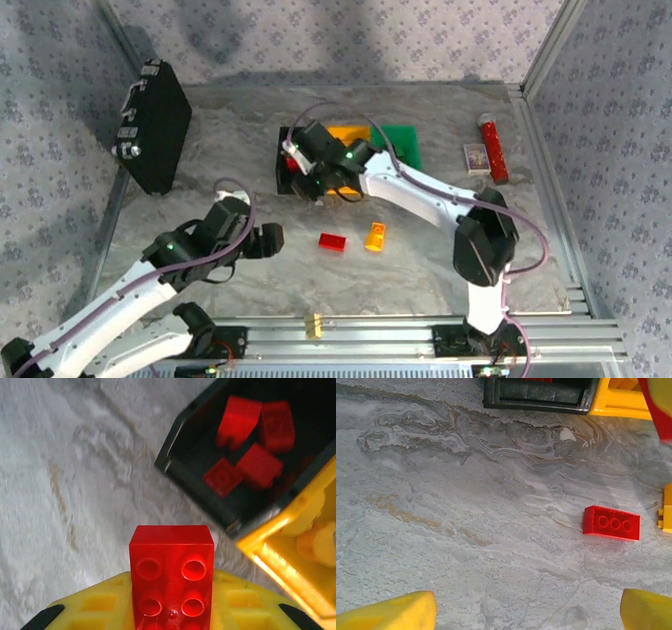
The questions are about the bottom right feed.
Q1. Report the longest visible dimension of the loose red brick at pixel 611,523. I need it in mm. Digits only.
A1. 68

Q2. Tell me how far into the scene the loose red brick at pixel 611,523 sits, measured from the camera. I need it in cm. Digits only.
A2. 25.9

